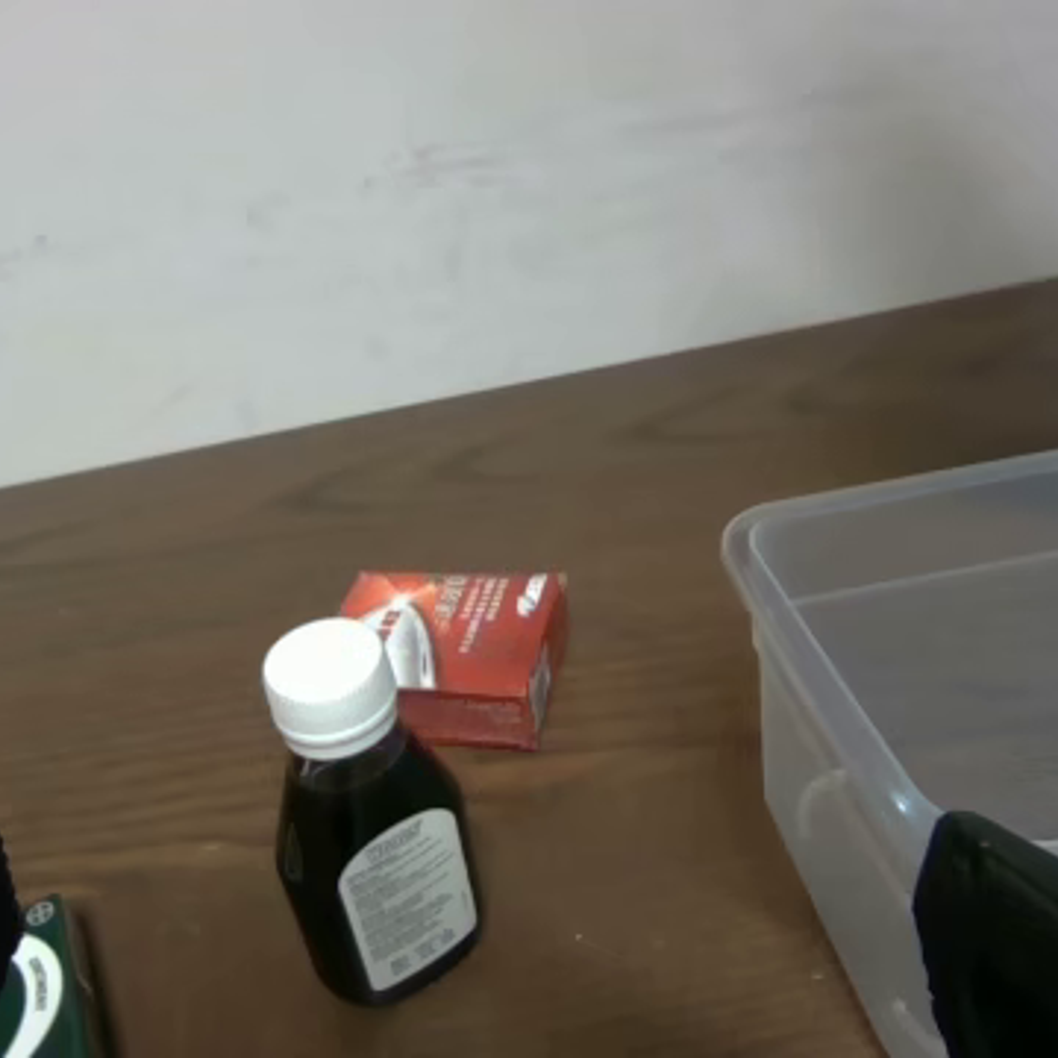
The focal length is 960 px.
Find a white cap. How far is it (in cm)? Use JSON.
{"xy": [327, 665], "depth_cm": 22.1}
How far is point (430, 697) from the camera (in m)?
0.335
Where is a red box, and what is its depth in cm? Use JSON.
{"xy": [471, 627], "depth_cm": 35.1}
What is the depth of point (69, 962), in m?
0.270
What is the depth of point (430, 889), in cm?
25.1
